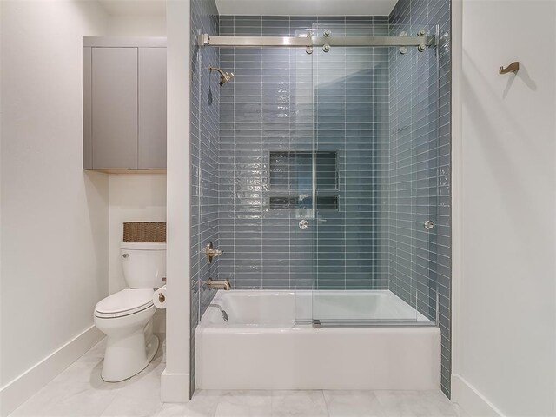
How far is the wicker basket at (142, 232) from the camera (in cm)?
252.8
